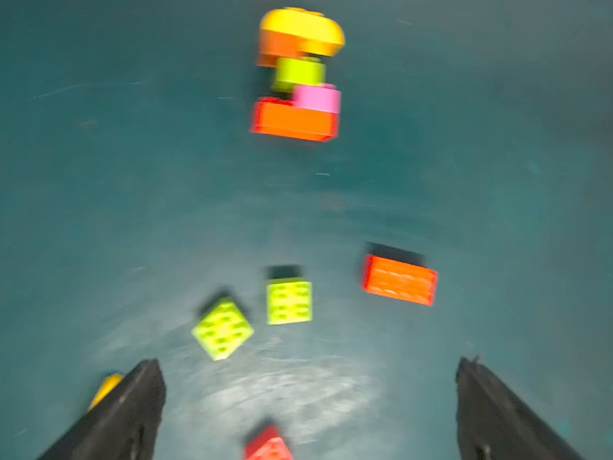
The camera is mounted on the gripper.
Lining my fingers up with the lime green brick @ column 224, row 329 takes a sideways move of 7 cm to the left.
Looking down the gripper's axis, the fingertips are behind the yellow round-topped plastic brick @ column 309, row 25 by 26 cm.
The in-plane displacement between the gripper axis and the yellow round-topped plastic brick @ column 309, row 25 amounts to 0 cm to the left and 6 cm up.
The fingertips would come level with the lime green brick @ column 224, row 329 after a forward move of 14 cm.
